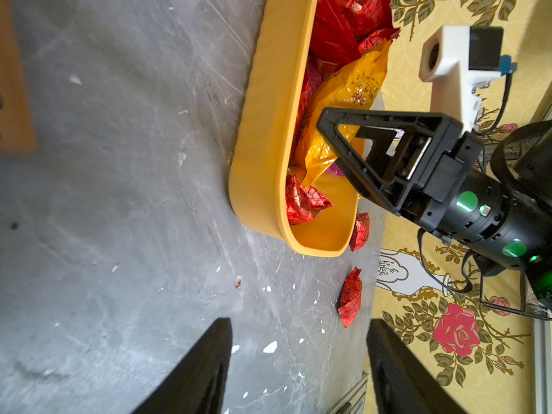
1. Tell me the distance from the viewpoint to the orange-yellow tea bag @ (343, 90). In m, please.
From the viewpoint of this photo, the orange-yellow tea bag @ (343, 90) is 0.167 metres away.
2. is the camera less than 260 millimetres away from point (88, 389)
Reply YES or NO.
YES.
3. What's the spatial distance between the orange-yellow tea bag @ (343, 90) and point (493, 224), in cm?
The estimated distance from point (493, 224) to the orange-yellow tea bag @ (343, 90) is 15.3 centimetres.
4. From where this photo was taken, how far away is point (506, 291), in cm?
Measured from the camera, point (506, 291) is 59.5 centimetres away.
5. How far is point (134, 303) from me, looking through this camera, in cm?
From the viewpoint of this photo, point (134, 303) is 14.8 centimetres away.
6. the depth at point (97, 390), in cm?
The range from the camera to point (97, 390) is 13.8 centimetres.
